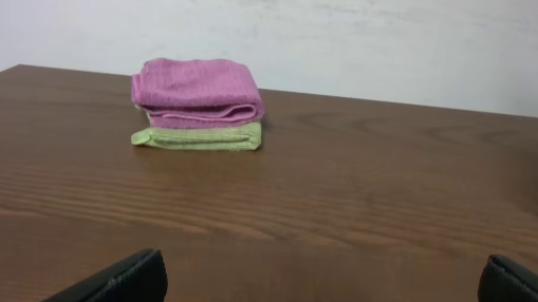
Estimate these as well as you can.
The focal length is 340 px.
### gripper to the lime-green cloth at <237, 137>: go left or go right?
Left

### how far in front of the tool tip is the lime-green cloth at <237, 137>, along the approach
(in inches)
Approximately 13.0in

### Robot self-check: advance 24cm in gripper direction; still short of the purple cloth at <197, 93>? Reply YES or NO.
YES

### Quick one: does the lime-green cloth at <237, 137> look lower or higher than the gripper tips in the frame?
Higher

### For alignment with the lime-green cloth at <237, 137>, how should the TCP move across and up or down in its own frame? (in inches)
Left 4.2in / down 4.3in

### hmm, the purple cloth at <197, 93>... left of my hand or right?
Left

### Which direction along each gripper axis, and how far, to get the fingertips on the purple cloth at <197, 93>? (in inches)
Left 6.1in / down 2.2in / forward 13.6in

